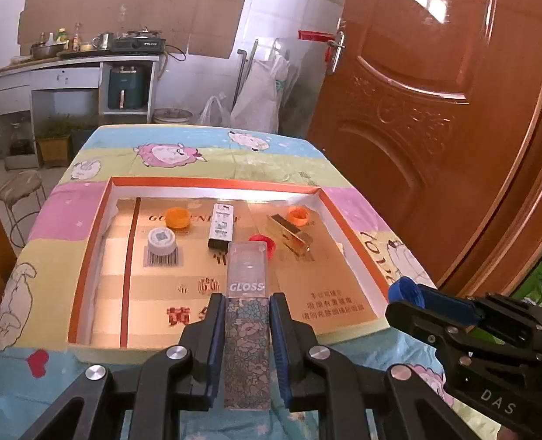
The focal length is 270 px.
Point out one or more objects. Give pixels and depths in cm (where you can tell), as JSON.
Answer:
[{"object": "grey cap", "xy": [161, 242], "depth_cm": 25.0}, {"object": "clear tube", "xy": [247, 311]}]

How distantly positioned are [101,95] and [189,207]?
149.7 cm

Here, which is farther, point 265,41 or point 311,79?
point 265,41

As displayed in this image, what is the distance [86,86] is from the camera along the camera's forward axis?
3.808ft

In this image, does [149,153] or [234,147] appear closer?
[149,153]

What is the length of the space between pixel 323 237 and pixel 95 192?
1.045 feet

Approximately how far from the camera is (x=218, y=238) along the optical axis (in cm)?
27.5

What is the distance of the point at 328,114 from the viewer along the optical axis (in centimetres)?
101.9

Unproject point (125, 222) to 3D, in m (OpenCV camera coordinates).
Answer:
(-0.168, 0.001, 0.280)

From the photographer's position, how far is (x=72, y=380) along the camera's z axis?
5.14 inches

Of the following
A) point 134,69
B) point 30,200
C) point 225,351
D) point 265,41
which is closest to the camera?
point 225,351

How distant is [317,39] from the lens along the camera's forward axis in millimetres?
1375

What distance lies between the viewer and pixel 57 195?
0.922 ft

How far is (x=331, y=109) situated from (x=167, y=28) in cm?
145.5

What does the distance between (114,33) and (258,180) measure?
1930 mm

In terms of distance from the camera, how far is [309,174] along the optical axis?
0.53 m

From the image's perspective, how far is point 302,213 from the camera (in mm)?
375

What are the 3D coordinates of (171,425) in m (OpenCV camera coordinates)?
(-0.022, 0.047, 0.045)
